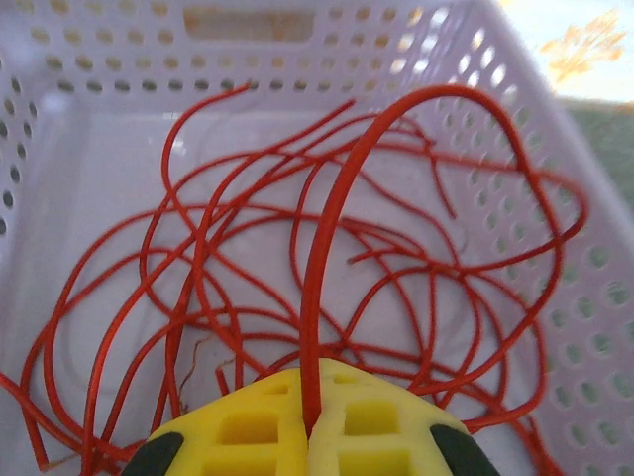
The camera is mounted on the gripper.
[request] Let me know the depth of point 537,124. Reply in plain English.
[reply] I'd say 17.2 centimeters.
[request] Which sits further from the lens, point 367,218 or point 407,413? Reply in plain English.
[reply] point 367,218
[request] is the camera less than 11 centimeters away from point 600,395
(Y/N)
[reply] N
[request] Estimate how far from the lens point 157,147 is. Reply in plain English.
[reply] Point 157,147 sits about 22.4 centimeters away.
